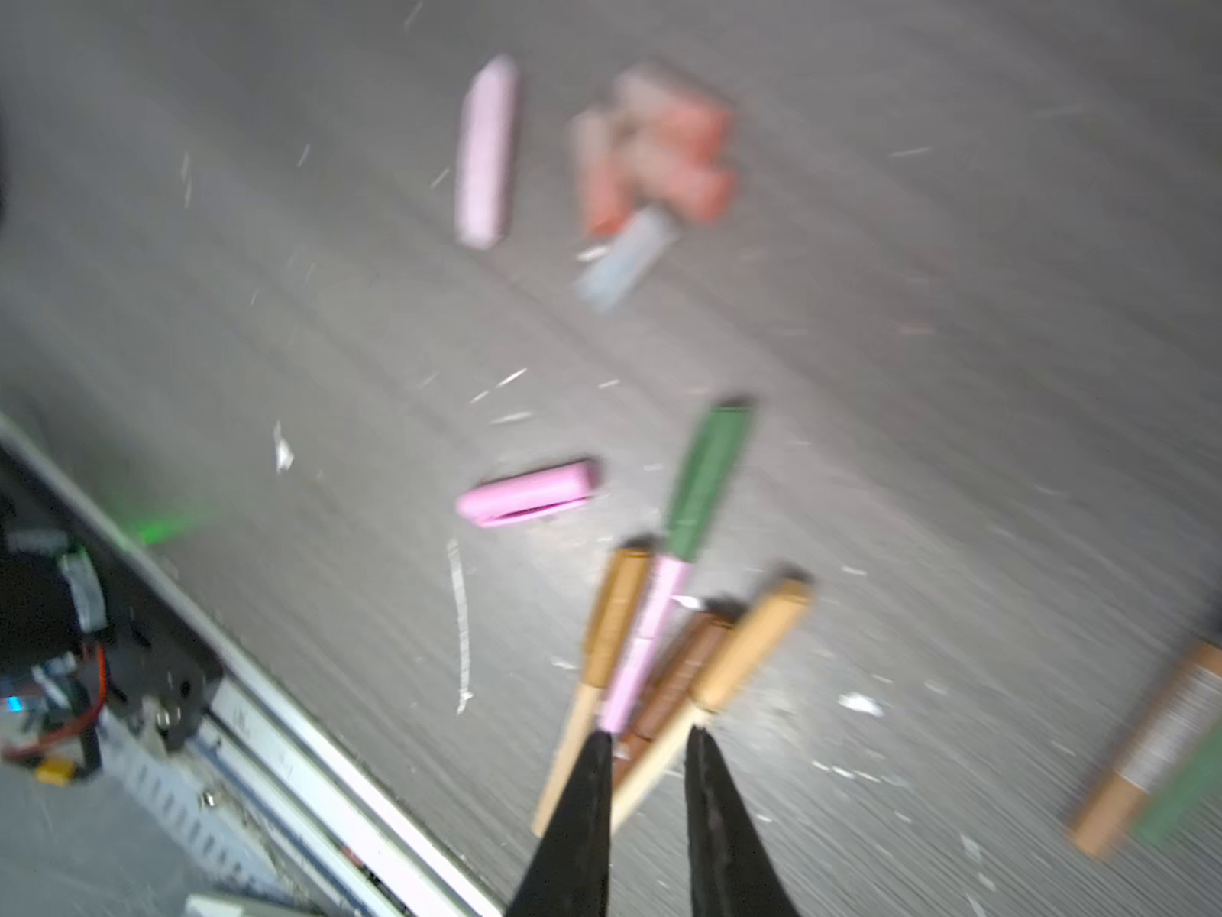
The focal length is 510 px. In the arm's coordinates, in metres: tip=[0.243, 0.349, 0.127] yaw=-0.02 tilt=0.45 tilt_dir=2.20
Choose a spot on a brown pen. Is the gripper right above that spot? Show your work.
Brown pen: at (708, 628)
Going straight down, the gripper lands at: (729, 564)
Gap right in the picture ~ -0.007 m
Gap up in the picture ~ -0.021 m
Picture right, in the arm's axes = (cos(yaw), sin(yaw)) = (cos(-0.02), sin(-0.02)) = (1.000, -0.020)
Picture up, in the arm's axes = (-sin(yaw), cos(yaw)) = (0.020, 1.000)
Move = gap right * picture right + gap up * picture up = -0.007 * (1.000, -0.020) + (-0.021) * (0.020, 1.000) = (-0.007, -0.021) m
Target = tip + move = (0.243, 0.349) + (-0.007, -0.021) = (0.236, 0.328) m
Distance to move = sqrt((-0.007)**2 + (-0.021)**2) = 0.022 m
Lined up (within 0.02 m)? 0.022 >= 0.02, so no
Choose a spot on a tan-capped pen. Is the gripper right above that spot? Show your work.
Tan-capped pen: at (626, 578)
Going straight down, the gripper lands at: (729, 564)
Gap right in the picture ~ -0.039 m
Gap up in the picture ~ -0.005 m
Picture right, in the arm's axes = (cos(yaw), sin(yaw)) = (cos(-0.02), sin(-0.02)) = (1.000, -0.020)
Picture up, in the arm's axes = (-sin(yaw), cos(yaw)) = (0.020, 1.000)
Move = gap right * picture right + gap up * picture up = -0.039 * (1.000, -0.020) + (-0.005) * (0.020, 1.000) = (-0.039, -0.004) m
Target = tip + move = (0.243, 0.349) + (-0.039, -0.004) = (0.204, 0.345) m
Distance to move = sqrt((-0.039)**2 + (-0.004)**2) = 0.039 m
Lined up (within 0.02 m)? 0.039 >= 0.02, so no
